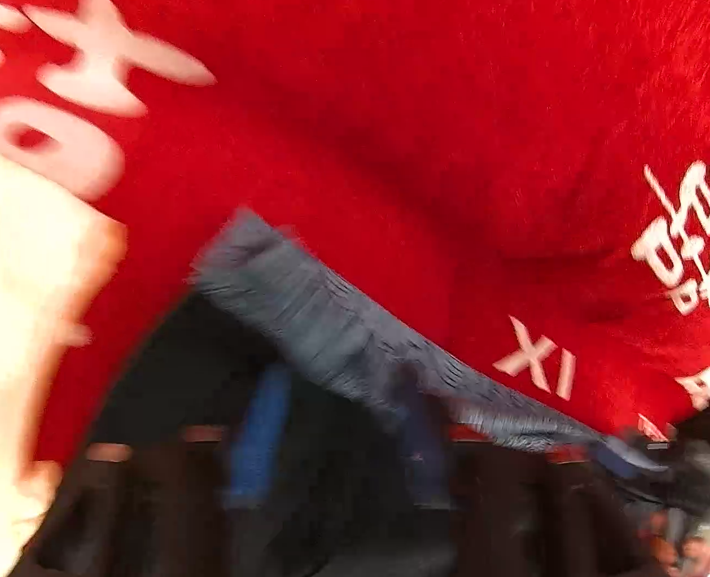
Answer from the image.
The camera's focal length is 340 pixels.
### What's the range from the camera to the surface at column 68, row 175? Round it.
14 cm.

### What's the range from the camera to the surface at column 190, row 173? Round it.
18 cm.

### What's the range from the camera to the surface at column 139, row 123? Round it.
16 cm.

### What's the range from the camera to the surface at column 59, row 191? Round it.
13 cm.

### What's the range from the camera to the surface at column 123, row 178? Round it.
16 cm.

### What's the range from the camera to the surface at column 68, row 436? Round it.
11 cm.

